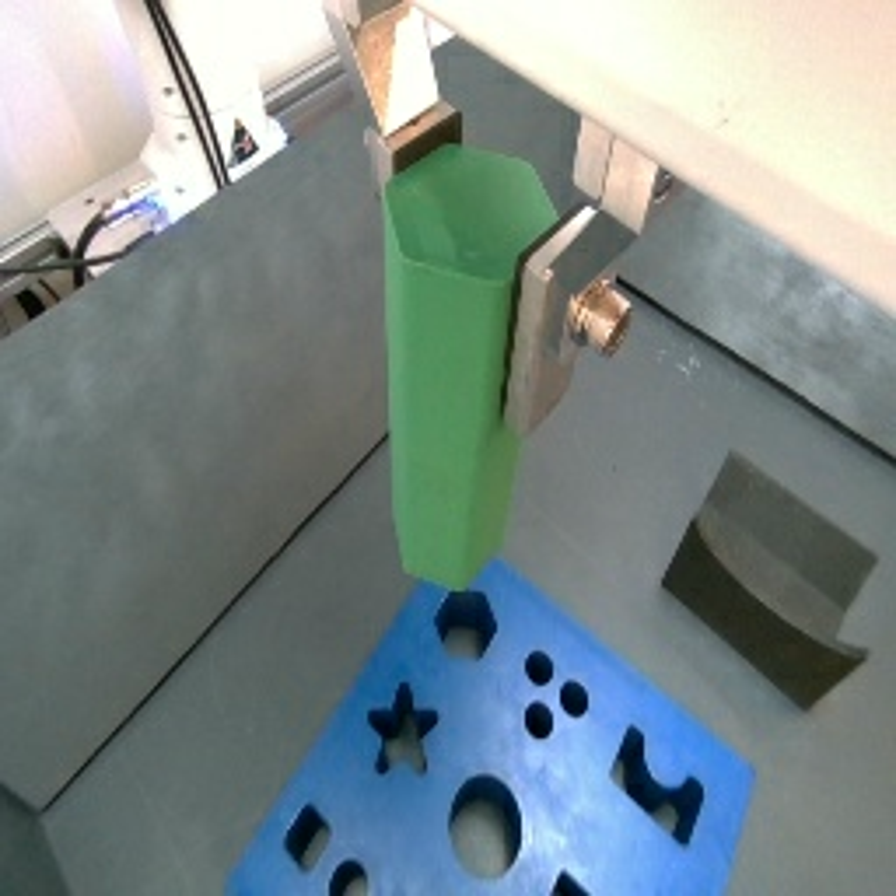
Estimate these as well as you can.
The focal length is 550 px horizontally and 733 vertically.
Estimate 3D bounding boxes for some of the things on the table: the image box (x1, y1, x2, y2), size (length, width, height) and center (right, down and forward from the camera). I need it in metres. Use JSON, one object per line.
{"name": "dark gray curved block", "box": [662, 455, 875, 707], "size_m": [0.119, 0.111, 0.064], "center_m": [0.252, 0.067, 0.426]}

